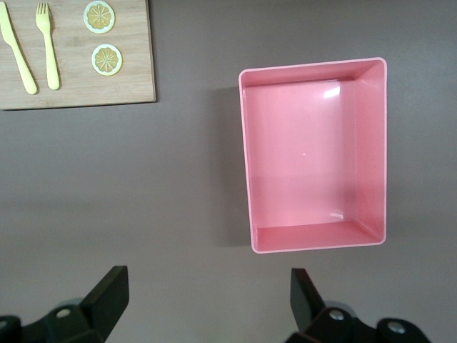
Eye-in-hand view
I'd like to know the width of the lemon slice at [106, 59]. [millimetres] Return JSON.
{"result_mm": 61}

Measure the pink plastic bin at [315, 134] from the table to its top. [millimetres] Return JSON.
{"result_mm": 91}

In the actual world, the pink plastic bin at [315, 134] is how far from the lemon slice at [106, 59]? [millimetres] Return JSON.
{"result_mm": 438}

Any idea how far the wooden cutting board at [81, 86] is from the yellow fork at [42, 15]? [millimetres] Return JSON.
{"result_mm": 144}

